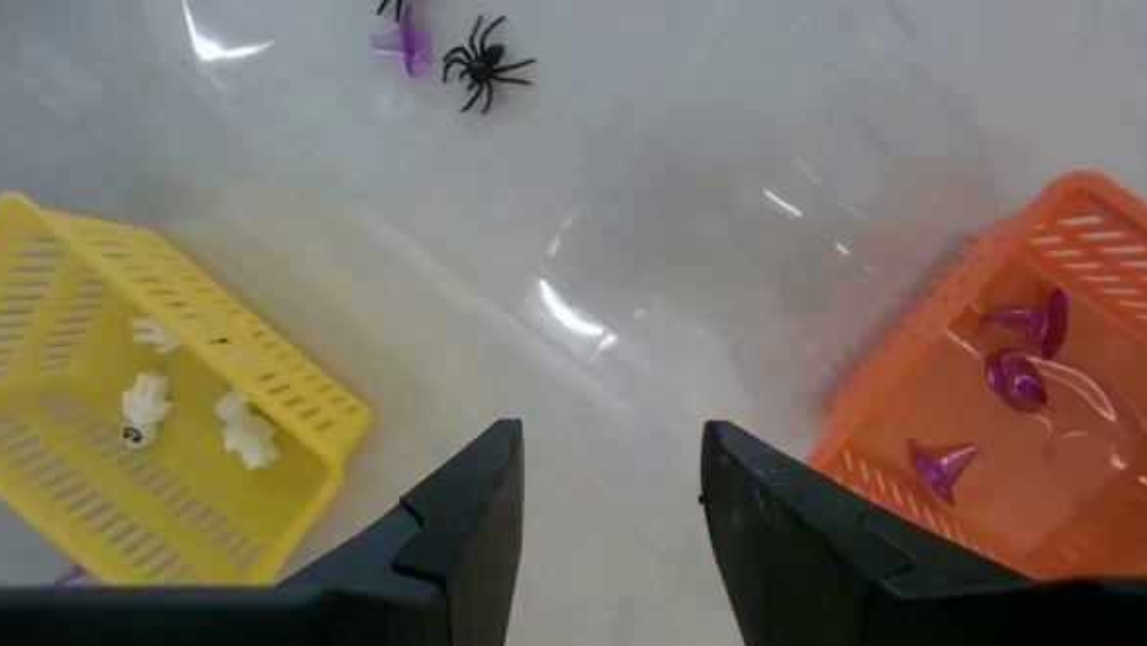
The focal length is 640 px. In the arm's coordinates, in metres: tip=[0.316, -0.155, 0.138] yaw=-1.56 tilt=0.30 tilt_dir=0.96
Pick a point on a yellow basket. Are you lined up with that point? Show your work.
Yellow basket: pixel (63, 275)
Going straight down, the gripper lands at: (684, 331)
Offset right in the image ≈ -0.239 m
Offset up in the image ≈ 0.021 m
Image right, in the arm's axes = (cos(yaw), sin(yaw)) = (cos(-1.56), sin(-1.56)) = (0.011, -1.000)
Image up, in the arm's axes = (-sin(yaw), cos(yaw)) = (1.000, 0.011)
Move = offset right × image right + offset up × image up = -0.239 × (0.011, -1.000) + 0.021 × (1.000, 0.011) = (0.018, 0.239) m
Goal = tip + move = (0.316, -0.155) + (0.018, 0.239) = (0.334, 0.084) m
Distance to move = √(0.018² + 0.239²) = 0.240 m
Lined up (within 0.02 m)? 0.240 ≥ 0.02, so no
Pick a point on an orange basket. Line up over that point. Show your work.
Orange basket: pixel (1079, 224)
Going straight down, the gripper lands at: (684, 331)
Offset right in the image ≈ 0.109 m
Offset up in the image ≈ 0.039 m
Image right, in the arm's axes = (cos(yaw), sin(yaw)) = (cos(-1.56), sin(-1.56)) = (0.011, -1.000)
Image up, in the arm's axes = (-sin(yaw), cos(yaw)) = (1.000, 0.011)
Move = offset right × image right + offset up × image up = 0.109 × (0.011, -1.000) + 0.039 × (1.000, 0.011) = (0.040, -0.109) m
Goal = tip + move = (0.316, -0.155) + (0.040, -0.109) = (0.356, -0.264) m
Distance to move = √(0.040² + (-0.109)²) = 0.116 m
Lined up already (within 0.02 m)? 0.116 ≥ 0.02, so no
